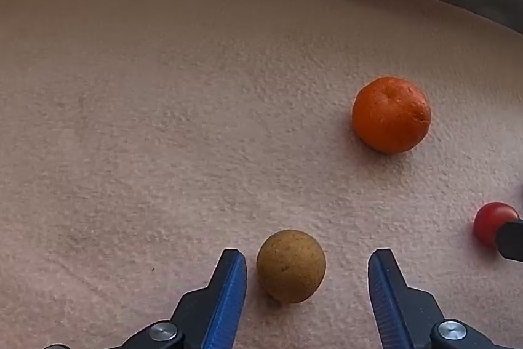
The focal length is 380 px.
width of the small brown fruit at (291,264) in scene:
0.9 in
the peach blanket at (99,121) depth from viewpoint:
6.1 in
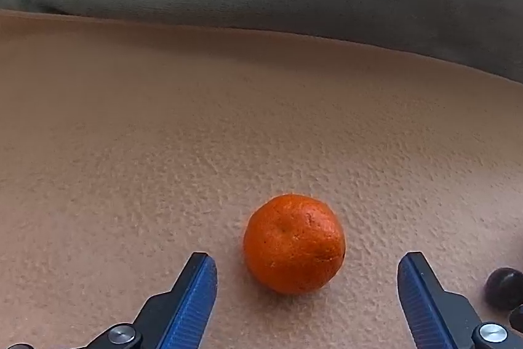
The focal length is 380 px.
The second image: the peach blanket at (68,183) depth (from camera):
5.9 in
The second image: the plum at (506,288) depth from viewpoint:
6.6 in
